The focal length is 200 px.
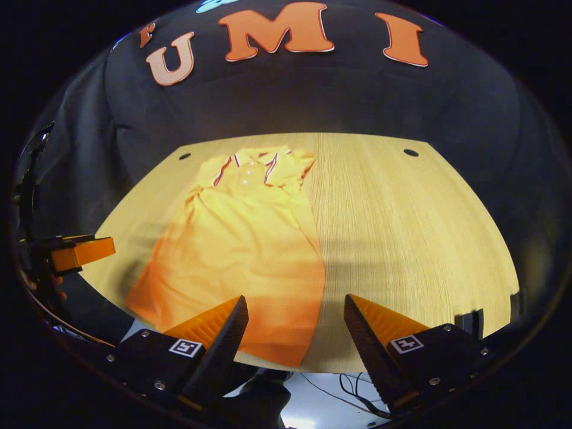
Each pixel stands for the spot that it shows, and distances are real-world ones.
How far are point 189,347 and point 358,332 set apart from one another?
0.101m

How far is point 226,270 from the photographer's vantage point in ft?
0.833

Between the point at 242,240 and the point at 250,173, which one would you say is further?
the point at 250,173

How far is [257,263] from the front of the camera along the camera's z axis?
25.9cm

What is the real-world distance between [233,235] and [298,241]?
0.106 m

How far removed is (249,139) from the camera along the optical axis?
672mm

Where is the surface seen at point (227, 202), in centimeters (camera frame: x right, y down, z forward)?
(-11.6, -2.8, 36.4)

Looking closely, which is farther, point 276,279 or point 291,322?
point 276,279

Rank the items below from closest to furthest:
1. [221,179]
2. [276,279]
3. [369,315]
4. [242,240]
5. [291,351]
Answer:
[369,315] < [291,351] < [276,279] < [242,240] < [221,179]

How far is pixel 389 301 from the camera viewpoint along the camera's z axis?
0.190 m

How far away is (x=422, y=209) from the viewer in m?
0.299

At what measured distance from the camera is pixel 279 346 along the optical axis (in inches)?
6.59

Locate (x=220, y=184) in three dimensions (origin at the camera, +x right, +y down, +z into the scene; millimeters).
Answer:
(-154, -81, 429)

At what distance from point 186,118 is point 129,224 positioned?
22.28 inches

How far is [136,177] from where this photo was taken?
75.3 centimetres

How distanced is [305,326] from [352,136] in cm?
66.2

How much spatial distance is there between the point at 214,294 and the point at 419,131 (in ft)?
2.734

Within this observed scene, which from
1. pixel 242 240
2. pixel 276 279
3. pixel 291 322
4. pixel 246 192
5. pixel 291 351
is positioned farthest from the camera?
pixel 246 192

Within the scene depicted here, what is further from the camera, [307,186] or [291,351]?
[307,186]

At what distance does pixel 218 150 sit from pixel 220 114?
0.180 meters

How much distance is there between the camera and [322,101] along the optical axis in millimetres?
536

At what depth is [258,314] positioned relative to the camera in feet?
0.660

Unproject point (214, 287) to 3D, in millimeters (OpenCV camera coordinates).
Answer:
(-99, 113, 233)
